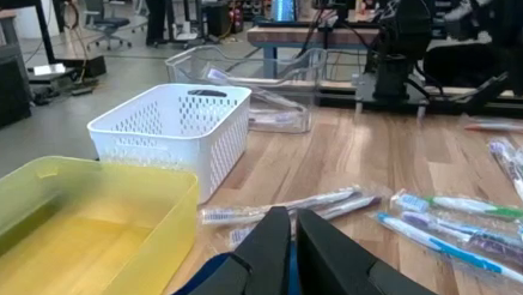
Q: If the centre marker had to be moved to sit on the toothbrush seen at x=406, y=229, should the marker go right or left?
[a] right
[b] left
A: a
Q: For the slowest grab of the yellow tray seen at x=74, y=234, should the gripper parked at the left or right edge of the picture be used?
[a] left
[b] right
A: b
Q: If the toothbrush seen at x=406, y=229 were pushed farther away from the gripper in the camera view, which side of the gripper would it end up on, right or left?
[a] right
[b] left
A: a
